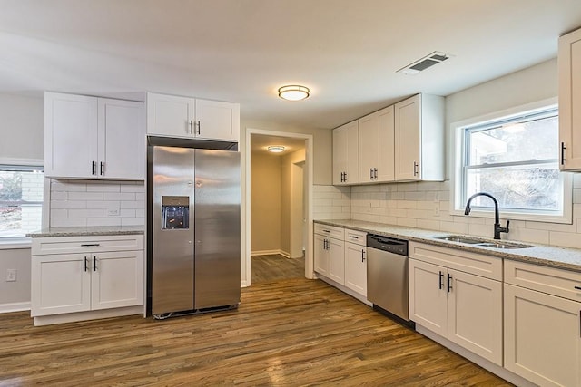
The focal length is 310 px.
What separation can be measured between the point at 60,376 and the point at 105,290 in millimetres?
1095

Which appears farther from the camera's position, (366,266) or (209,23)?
(366,266)

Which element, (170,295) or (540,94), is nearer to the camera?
(540,94)

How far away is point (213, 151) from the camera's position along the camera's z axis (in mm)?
3398

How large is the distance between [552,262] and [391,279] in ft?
4.88

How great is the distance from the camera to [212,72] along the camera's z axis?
2.76 m

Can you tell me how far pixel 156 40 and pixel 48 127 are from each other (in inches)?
78.1

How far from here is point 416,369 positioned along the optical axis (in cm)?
229

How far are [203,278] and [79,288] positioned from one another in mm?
1203

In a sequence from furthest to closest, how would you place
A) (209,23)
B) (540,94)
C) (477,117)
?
(477,117) → (540,94) → (209,23)

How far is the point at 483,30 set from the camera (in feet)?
6.68

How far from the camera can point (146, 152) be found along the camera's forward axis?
3285 mm

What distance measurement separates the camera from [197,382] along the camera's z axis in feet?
6.93

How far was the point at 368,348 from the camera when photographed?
259 centimetres

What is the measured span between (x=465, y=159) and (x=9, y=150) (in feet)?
16.1

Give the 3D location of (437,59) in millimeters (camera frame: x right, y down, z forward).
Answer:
(1164, -1067, 2477)

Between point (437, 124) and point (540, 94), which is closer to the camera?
point (540, 94)

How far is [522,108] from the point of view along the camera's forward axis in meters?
2.61

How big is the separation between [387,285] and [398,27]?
2.36 metres

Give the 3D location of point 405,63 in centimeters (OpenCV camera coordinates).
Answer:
(94, -107, 256)

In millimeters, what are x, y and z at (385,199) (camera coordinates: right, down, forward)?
(1280, 86, 4207)

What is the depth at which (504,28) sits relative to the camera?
2.01 meters

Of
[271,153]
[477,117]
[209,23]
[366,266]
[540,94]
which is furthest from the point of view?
[271,153]
